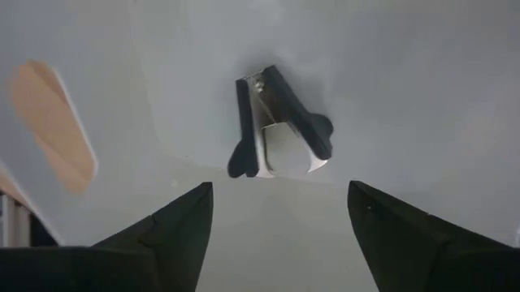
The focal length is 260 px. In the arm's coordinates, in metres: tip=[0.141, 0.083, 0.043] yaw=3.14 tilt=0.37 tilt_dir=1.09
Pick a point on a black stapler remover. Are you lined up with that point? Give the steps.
Black stapler remover: pixel (271, 106)
Where the gripper would land: (290, 144)
Gap right in the picture: about -0.011 m
Gap up in the picture: about 0.017 m
Picture right, in the arm's axes = (cos(yaw), sin(yaw)) = (cos(3.14), sin(3.14)) = (-1.000, 0.002)
Picture up, in the arm's axes = (-sin(yaw), cos(yaw)) = (-0.002, -1.000)
Move = gap right * picture right + gap up * picture up = -0.011 * (-1.000, 0.002) + 0.017 * (-0.002, -1.000) = (0.011, -0.017) m
Target = tip + move = (0.141, 0.083) + (0.011, -0.017) = (0.152, 0.066) m
Distance to move = sqrt(0.011^2 + (-0.017)^2) = 0.02025 m
Lined up (within 0.02 m)? 0.02025 >= 0.02, so no
